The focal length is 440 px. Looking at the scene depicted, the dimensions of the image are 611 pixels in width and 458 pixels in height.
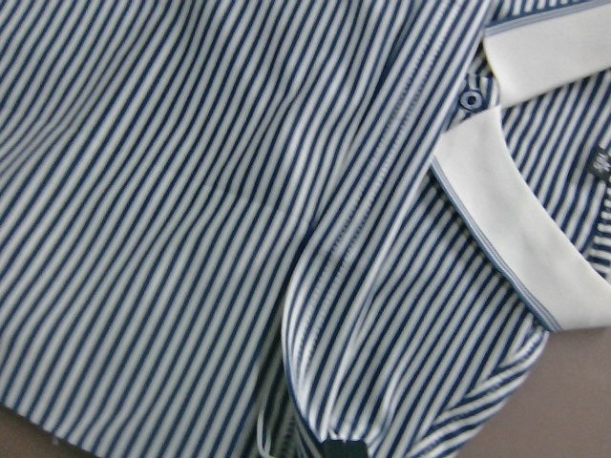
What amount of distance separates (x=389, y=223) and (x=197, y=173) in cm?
9.3

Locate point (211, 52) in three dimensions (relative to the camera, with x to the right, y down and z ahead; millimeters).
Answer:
(-47, -86, 216)

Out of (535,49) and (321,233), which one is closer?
(321,233)

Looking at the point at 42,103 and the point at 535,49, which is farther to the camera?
the point at 535,49

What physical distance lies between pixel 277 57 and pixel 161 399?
0.549 feet

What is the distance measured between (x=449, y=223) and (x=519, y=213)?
1.37 inches

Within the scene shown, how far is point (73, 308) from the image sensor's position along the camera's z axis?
18.8 cm

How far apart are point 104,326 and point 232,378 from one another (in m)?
0.059

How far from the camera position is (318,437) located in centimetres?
18.3

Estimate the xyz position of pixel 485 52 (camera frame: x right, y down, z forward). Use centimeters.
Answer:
(9.3, -9.1, 23.1)

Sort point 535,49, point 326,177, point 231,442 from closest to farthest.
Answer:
point 231,442, point 326,177, point 535,49

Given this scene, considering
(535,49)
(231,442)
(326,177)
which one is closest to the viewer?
(231,442)

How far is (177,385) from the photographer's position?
0.190 m

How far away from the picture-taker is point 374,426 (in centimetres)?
19.8

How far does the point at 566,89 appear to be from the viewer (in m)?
0.239

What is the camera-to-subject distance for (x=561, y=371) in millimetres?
214

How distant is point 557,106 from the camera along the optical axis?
237 millimetres

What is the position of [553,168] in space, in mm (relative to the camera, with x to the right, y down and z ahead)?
(129, -31, 231)

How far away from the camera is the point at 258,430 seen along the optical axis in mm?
191

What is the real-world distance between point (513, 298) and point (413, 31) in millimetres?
141

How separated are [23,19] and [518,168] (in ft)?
0.840

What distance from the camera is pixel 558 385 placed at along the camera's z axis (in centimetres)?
21.3
